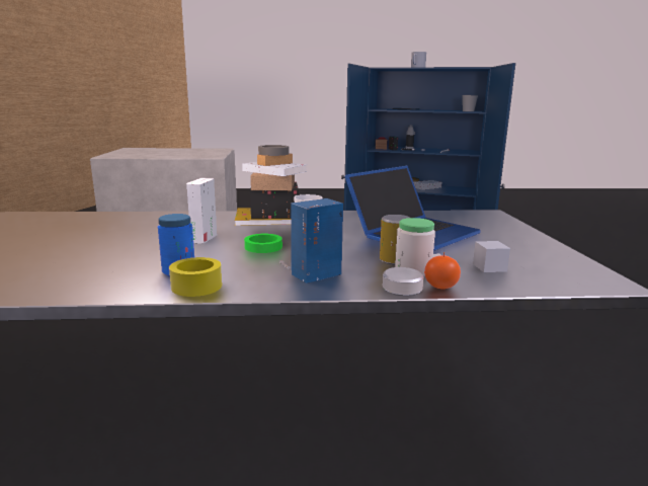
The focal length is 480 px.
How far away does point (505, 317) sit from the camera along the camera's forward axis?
2.382 meters

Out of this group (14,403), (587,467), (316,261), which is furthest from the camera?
(14,403)

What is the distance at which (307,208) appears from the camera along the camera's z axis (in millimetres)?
991

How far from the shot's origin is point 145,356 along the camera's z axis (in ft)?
6.491

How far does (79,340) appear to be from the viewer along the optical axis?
6.891ft

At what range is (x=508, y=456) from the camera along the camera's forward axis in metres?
1.457

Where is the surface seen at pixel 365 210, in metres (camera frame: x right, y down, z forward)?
(0.120, -0.096, 1.392)

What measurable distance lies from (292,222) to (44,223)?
3.005 feet

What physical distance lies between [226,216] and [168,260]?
1.871 ft

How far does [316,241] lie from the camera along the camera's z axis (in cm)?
102.4

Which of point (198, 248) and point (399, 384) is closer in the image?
point (198, 248)

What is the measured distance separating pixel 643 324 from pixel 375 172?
5.767 ft

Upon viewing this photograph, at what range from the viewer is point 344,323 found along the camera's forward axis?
2.294m

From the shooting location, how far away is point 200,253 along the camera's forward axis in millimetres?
1222

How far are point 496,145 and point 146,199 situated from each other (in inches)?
71.61

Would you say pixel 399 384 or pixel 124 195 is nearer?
pixel 399 384

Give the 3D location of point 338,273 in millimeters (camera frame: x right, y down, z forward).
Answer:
(33, 70, 1084)
